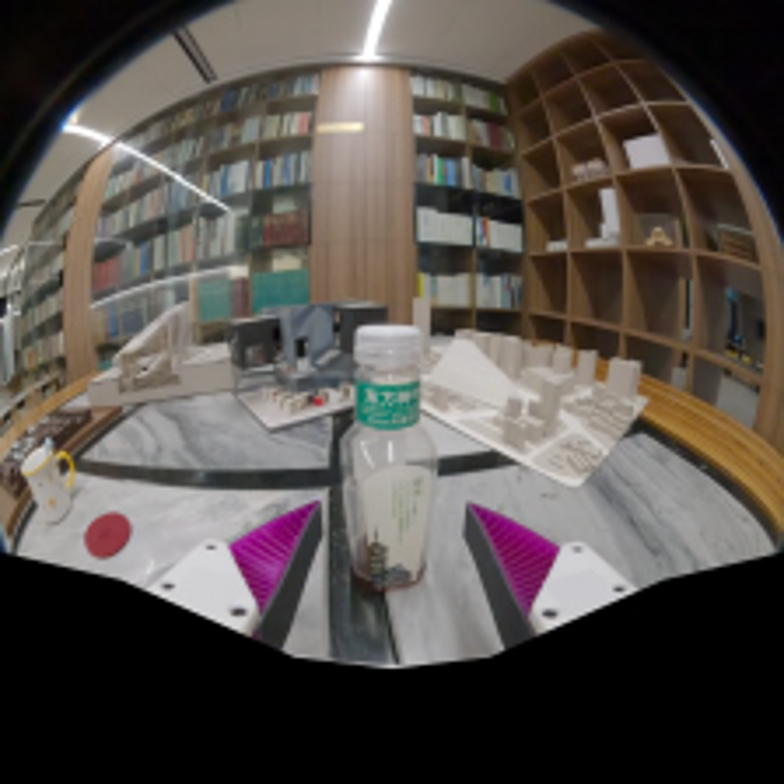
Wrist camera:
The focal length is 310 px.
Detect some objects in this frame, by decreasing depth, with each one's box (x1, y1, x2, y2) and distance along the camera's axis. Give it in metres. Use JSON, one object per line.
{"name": "wooden bookshelf", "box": [410, 70, 556, 332], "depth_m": 2.172}
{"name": "white architectural model", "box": [88, 301, 238, 406], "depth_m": 0.649}
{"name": "white architectural model", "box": [238, 385, 354, 430], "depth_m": 0.607}
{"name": "gray architectural model", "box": [231, 301, 388, 392], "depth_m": 0.592}
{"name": "white architectural model", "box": [424, 329, 648, 486], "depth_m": 0.469}
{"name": "clear plastic bottle", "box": [340, 326, 438, 592], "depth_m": 0.176}

